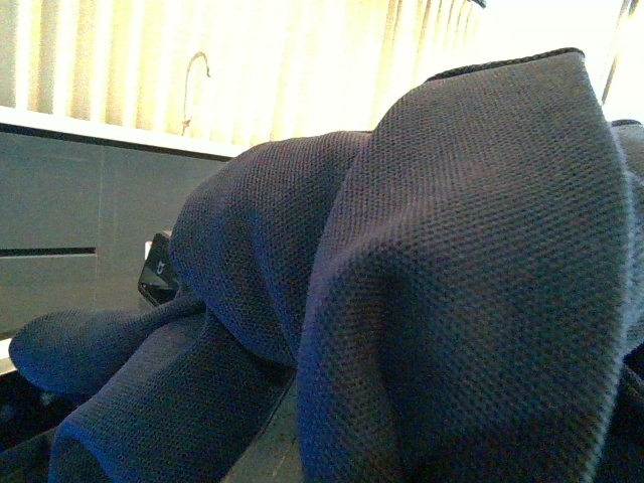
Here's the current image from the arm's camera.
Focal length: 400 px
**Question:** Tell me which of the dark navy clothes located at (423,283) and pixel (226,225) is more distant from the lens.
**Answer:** pixel (226,225)

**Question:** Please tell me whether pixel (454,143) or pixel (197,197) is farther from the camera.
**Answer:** pixel (197,197)

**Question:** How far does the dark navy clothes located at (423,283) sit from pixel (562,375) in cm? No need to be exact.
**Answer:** 2

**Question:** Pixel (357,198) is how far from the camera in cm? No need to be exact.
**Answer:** 7

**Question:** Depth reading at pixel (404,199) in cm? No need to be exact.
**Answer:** 6

